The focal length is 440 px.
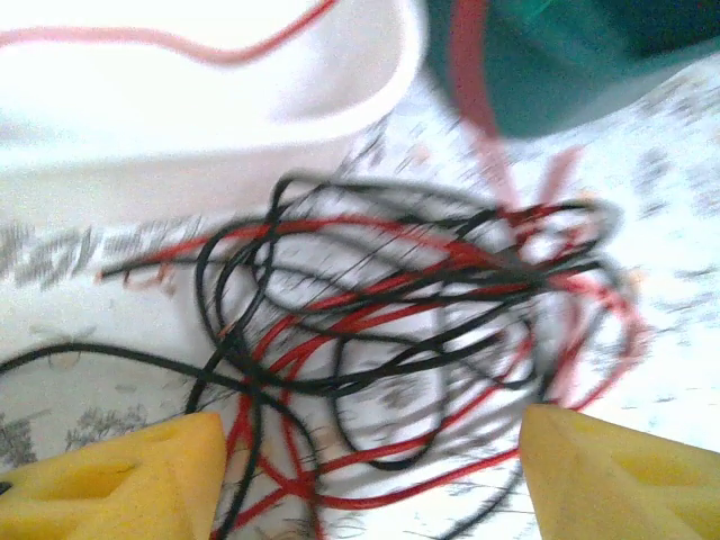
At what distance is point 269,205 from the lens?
0.17 metres

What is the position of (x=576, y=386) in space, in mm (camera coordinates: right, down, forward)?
(92, 50, 188)

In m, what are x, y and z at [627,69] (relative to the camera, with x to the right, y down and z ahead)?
(0.098, -0.075, 0.161)

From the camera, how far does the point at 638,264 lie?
0.724ft

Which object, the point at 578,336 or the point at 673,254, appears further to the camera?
the point at 673,254

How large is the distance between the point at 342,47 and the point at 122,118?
94 millimetres

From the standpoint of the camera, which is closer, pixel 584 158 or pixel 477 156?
pixel 477 156

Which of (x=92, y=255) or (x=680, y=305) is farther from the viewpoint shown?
(x=680, y=305)

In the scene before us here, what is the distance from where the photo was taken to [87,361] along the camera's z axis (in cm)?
14.0

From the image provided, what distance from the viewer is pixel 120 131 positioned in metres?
0.16

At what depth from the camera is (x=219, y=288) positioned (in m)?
0.16

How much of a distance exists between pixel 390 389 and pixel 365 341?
0.067ft

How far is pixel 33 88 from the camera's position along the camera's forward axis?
0.16 m

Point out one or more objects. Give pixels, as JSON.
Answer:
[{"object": "black cable", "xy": [338, 388]}]

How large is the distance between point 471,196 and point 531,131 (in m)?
0.04

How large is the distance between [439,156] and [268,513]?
16.2 cm

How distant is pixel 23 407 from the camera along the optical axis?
131 millimetres

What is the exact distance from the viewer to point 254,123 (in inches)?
7.15
